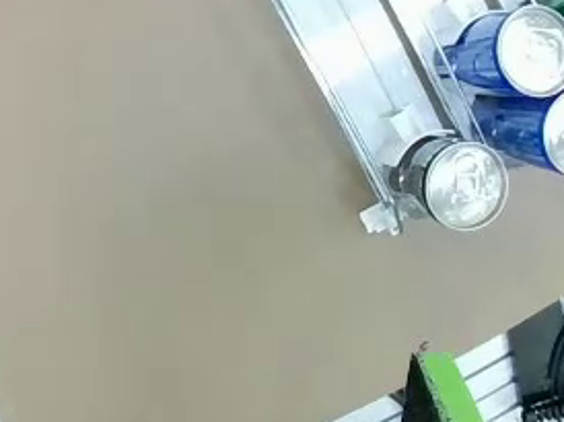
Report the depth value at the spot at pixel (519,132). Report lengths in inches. 17.7 inches
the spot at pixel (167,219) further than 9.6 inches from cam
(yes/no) yes
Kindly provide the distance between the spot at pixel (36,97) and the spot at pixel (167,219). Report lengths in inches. 5.3 inches
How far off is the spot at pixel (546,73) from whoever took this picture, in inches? 16.2 inches
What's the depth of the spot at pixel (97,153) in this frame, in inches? 21.2 inches
